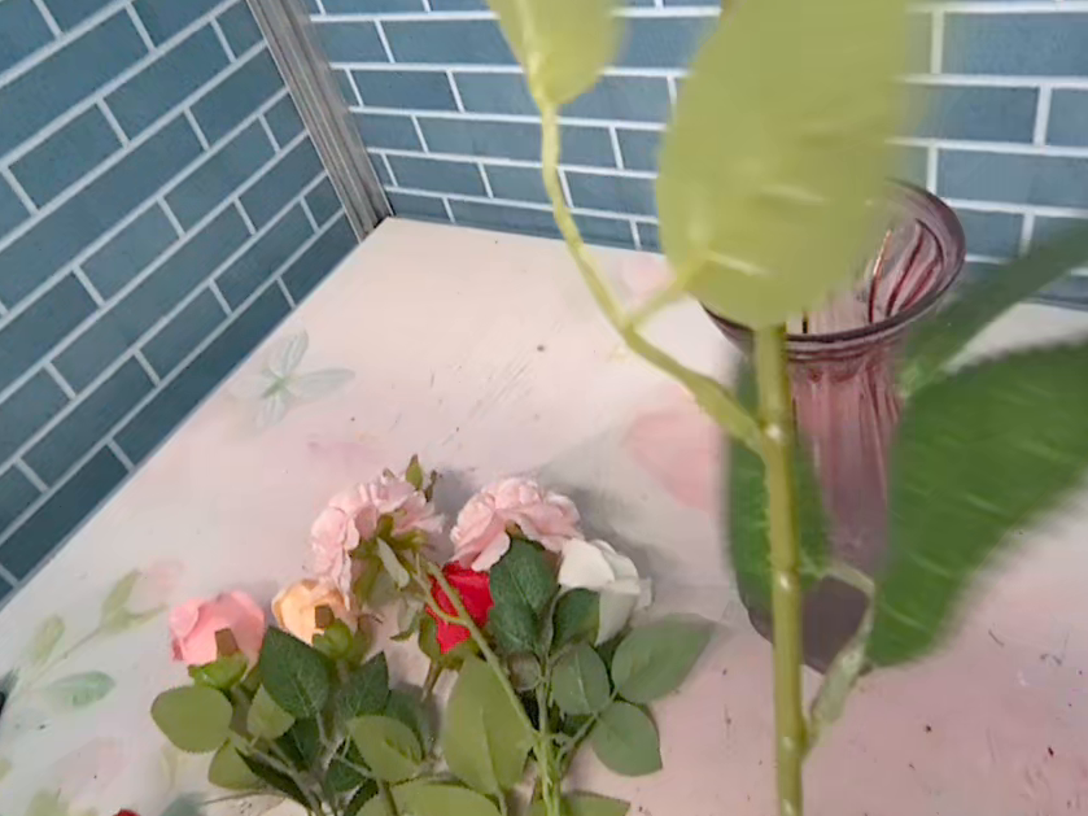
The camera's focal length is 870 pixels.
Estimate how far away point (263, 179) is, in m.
0.824
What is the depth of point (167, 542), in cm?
65.0
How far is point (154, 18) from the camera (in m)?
0.708
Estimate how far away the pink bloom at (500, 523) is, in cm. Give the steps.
Real size: about 7.2 cm
Edge pixels: (452, 537), (572, 503)
Size in pixels = sqrt((572 - 452)^2 + (537 - 503)^2) = 125 px
Distance from the camera = focal length * real size / size in pixels = 870 * 7.2 / 125 = 50.1 cm
